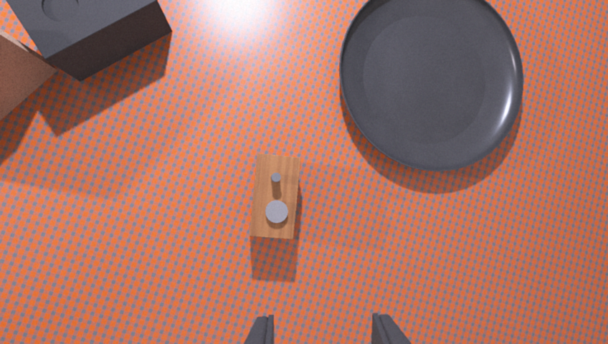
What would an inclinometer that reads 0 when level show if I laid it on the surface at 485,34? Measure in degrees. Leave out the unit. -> 23
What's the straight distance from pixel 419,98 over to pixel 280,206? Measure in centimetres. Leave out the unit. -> 22.4
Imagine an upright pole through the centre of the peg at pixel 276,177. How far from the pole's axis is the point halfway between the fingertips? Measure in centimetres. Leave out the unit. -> 7.5
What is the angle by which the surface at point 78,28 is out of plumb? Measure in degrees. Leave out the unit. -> 90
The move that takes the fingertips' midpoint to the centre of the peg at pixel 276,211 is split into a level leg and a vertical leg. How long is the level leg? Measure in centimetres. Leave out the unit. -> 4.0
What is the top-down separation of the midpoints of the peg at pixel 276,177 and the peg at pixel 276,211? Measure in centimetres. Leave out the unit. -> 3.5
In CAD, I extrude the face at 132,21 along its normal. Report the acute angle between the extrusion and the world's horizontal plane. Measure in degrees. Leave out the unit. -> 0
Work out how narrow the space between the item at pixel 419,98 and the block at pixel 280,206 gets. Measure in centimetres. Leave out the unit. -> 7.7
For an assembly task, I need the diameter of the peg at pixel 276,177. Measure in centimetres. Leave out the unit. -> 0.9
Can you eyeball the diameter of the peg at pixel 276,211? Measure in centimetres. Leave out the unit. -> 2.3
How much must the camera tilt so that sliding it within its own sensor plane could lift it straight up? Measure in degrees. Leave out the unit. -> 81
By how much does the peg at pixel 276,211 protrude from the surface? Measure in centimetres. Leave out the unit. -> 0.6
